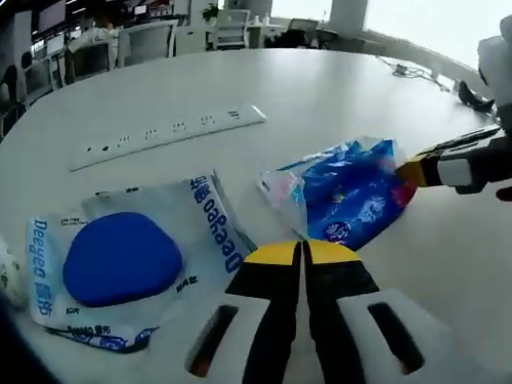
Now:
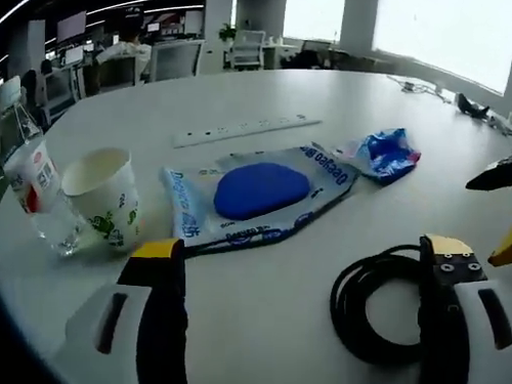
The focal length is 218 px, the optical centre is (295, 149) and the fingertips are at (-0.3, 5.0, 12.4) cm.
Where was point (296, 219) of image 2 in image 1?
[138, 334]
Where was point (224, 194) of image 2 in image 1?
[73, 263]
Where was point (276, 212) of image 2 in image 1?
[125, 306]
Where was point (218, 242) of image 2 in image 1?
[64, 331]
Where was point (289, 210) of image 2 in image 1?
[137, 307]
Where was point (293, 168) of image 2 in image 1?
[164, 227]
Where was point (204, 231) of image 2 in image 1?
[53, 312]
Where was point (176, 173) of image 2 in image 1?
[41, 222]
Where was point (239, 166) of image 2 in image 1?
[102, 215]
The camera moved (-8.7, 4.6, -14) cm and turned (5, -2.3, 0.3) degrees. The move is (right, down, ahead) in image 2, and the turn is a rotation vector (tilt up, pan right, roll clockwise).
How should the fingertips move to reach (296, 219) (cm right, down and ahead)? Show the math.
Same point in image 1: (138, 334)
Lens distortion: too large to triangulate
Depth by eye ≈ 19.9 cm
Right of the camera ≈ 0.1 cm
Down from the camera ≈ 6.7 cm
Offset = (right, down, depth) - fingertips = (0.1, 6.7, 19.9) - (-0.3, 5.0, 12.4) = (0.4, 1.7, 7.5) cm
Between the fingers? no
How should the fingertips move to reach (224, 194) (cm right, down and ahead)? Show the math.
Same point in image 1: (73, 263)
Lens distortion: too large to triangulate
Depth by eye ≈ 21.5 cm
Right of the camera ≈ -7.4 cm
Down from the camera ≈ 4.6 cm
Offset = (right, down, depth) - fingertips = (-7.4, 4.6, 21.5) - (-0.3, 5.0, 12.4) = (-7.1, -0.4, 9.1) cm
Between the fingers? no
